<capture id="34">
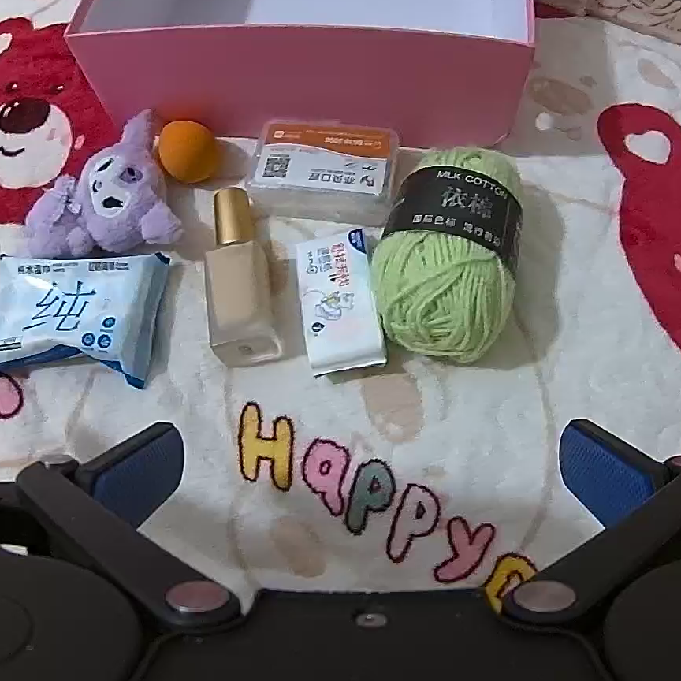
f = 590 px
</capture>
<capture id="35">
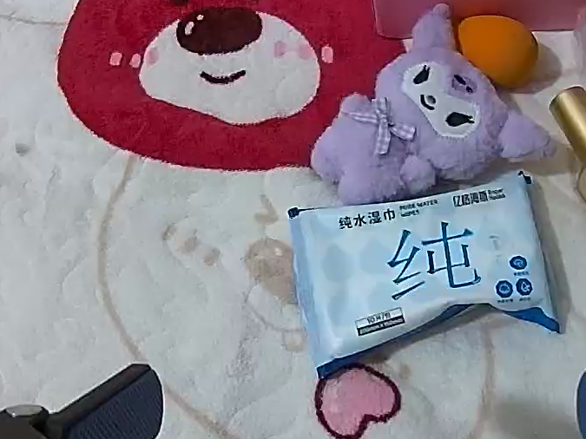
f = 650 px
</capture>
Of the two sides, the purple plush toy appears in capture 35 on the right.
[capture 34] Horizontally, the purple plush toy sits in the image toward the left.
